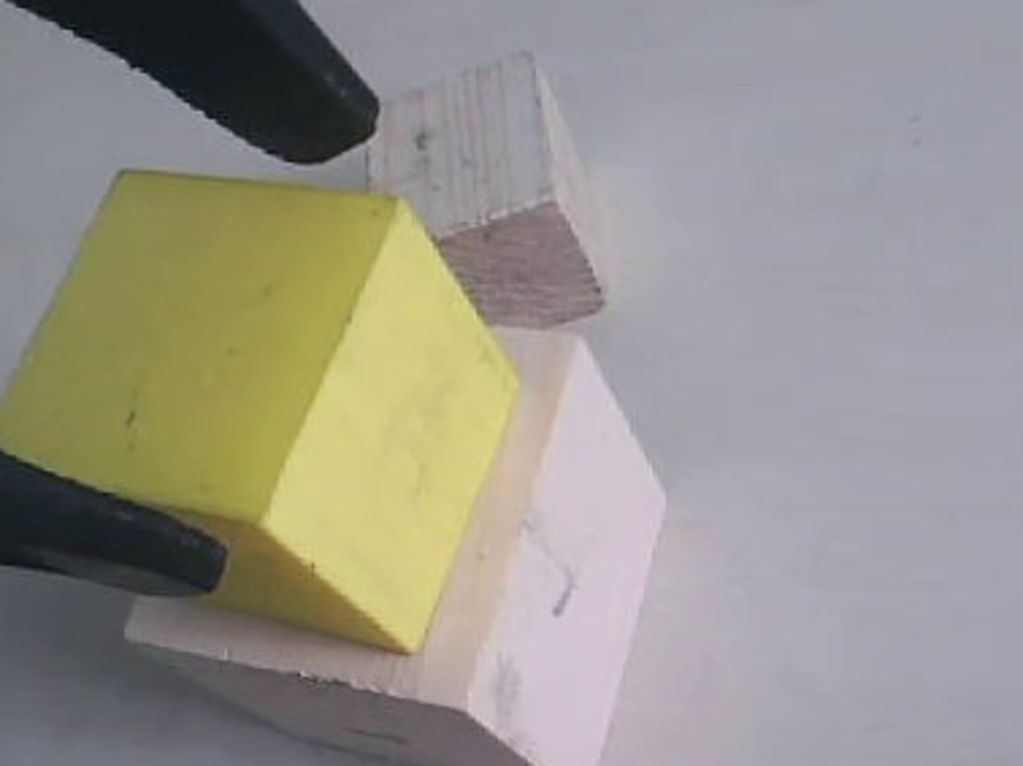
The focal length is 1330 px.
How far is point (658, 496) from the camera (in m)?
0.329
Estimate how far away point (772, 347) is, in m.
0.345
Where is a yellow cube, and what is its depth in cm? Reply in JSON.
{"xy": [261, 361], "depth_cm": 21.2}
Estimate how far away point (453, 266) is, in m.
0.342
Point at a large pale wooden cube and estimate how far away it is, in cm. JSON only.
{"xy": [510, 691], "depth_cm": 26.1}
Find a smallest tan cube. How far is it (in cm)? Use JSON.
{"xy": [472, 150], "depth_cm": 33.8}
